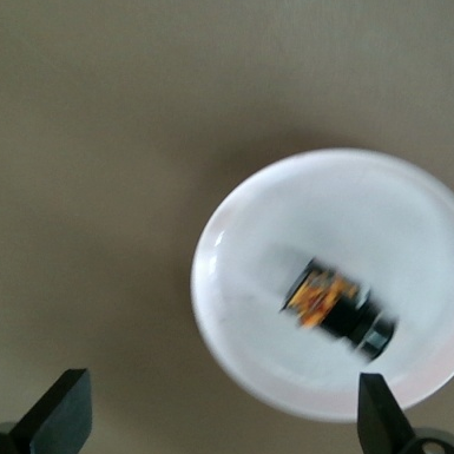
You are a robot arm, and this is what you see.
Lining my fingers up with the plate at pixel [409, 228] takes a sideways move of 10.5 cm to the right.
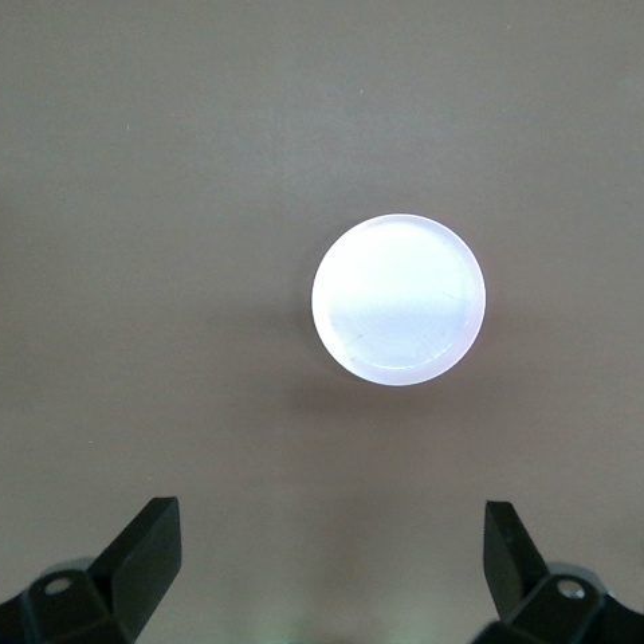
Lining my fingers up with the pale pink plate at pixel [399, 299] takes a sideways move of 4.5 cm to the right.
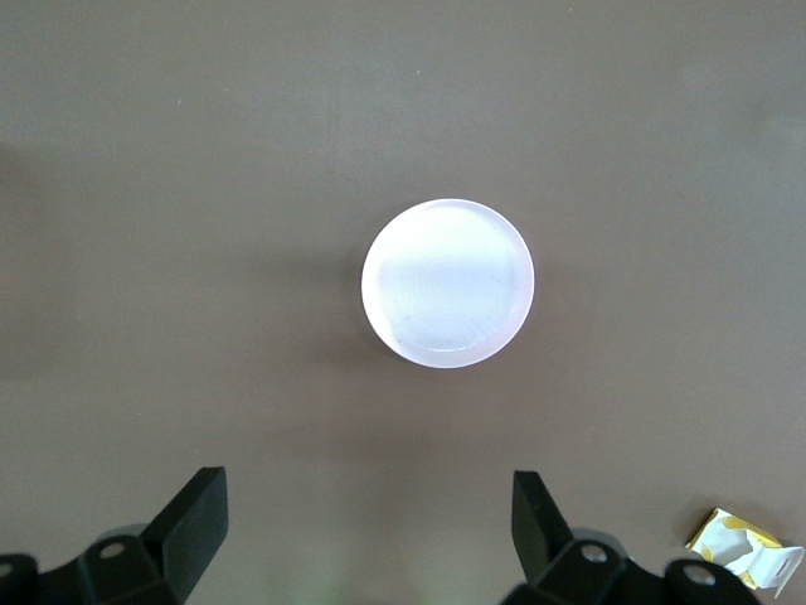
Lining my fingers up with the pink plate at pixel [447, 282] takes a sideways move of 6.0 cm to the right.
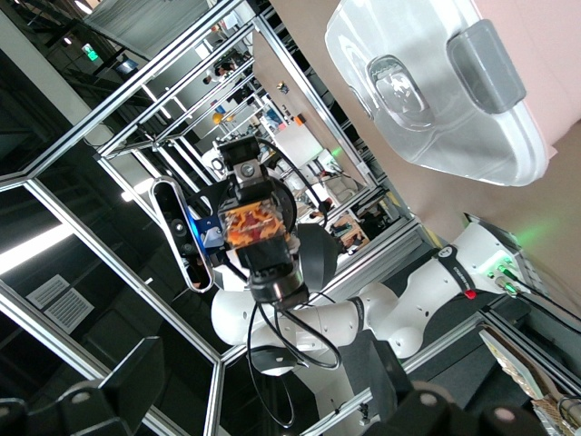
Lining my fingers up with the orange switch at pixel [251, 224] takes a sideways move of 1.5 cm to the left.
